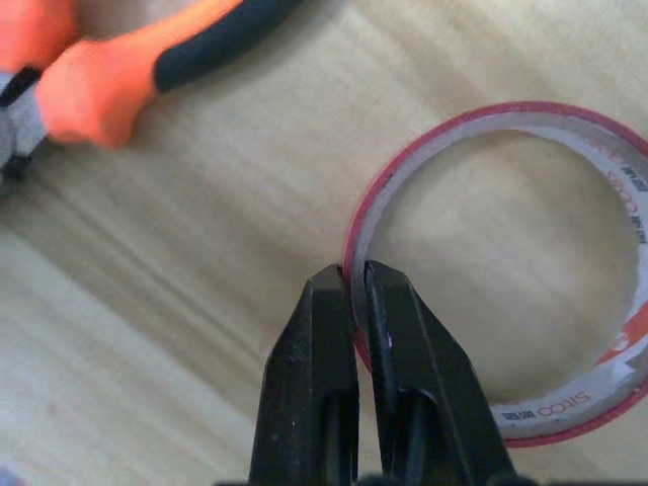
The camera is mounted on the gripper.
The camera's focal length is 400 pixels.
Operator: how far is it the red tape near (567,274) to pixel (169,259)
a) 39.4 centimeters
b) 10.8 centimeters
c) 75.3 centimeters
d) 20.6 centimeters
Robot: b)
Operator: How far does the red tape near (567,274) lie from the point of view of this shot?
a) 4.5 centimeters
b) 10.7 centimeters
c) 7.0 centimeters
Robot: b)
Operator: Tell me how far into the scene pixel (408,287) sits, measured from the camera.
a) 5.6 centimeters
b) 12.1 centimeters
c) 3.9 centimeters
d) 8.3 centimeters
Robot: d)
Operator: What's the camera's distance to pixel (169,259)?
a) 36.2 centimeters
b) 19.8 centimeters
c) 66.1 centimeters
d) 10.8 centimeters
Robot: d)
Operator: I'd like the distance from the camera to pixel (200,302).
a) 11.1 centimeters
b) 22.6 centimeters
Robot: a)
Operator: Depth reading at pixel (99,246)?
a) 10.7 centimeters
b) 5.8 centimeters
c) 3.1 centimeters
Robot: a)
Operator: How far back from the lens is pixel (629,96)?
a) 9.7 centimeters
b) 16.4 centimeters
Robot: a)
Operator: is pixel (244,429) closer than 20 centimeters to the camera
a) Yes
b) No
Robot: a)
